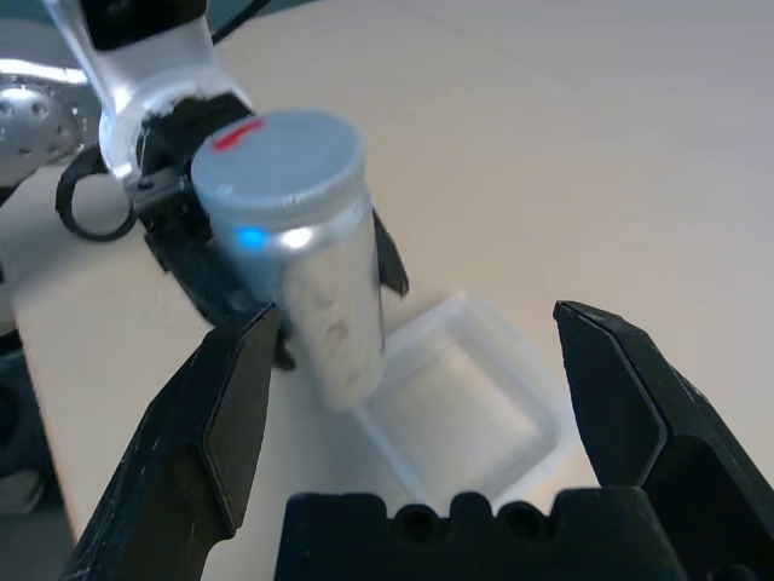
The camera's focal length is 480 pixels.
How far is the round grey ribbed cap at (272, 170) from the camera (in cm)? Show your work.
Actual span ≈ 4.9 cm
Edges: (193, 180), (362, 160)
Apparent span = sqrt((362 - 193)^2 + (180 - 160)^2) = 170 px
Depth = focal length * actual span / apparent span = 480 * 4.9 / 170 = 13.8 cm
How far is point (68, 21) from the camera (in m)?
0.15
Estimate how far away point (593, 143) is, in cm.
48.8
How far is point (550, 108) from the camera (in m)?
0.54
